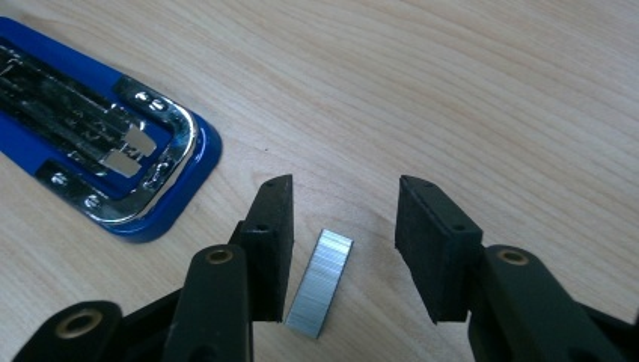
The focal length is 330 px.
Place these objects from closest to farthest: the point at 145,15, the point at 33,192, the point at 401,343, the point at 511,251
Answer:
the point at 511,251 → the point at 401,343 → the point at 33,192 → the point at 145,15

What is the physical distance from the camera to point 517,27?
0.512 ft

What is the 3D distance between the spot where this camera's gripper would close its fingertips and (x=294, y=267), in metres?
0.034

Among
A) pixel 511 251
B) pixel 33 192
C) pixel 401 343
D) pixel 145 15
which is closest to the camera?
pixel 511 251

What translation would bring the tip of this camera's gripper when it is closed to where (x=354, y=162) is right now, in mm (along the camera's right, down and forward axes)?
(6, -14, 24)

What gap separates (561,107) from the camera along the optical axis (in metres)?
0.142

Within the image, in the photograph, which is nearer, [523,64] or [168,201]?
[168,201]

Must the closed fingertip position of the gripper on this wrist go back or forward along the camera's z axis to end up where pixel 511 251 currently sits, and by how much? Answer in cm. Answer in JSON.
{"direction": "back", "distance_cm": 4.5}

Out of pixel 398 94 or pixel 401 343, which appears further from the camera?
pixel 398 94

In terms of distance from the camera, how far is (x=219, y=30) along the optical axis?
0.162 metres

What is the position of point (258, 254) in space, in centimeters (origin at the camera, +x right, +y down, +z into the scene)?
(-1.3, 1.6, 7.1)

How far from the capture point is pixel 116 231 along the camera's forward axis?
12.0 centimetres

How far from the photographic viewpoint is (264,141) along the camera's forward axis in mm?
141

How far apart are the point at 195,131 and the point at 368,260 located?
82mm

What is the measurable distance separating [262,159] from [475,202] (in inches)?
3.46

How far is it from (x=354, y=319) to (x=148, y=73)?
143 mm

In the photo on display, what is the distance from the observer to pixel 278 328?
117 millimetres

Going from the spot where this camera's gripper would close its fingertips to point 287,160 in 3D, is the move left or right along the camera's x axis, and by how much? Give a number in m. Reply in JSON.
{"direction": "left", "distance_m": 0.022}

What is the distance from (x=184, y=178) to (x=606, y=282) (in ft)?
0.528

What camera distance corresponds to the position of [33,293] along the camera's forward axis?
0.124m

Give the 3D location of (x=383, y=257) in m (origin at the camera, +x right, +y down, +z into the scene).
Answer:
(0.024, 0.029, 0.124)

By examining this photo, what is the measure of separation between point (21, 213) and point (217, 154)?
3.32 inches

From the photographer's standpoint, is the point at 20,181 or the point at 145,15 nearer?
the point at 20,181

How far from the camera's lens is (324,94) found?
0.148 m

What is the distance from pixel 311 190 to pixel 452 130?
0.216 ft

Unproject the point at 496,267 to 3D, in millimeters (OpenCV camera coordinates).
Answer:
(34, 17, 62)

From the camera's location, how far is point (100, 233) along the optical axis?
0.428 feet
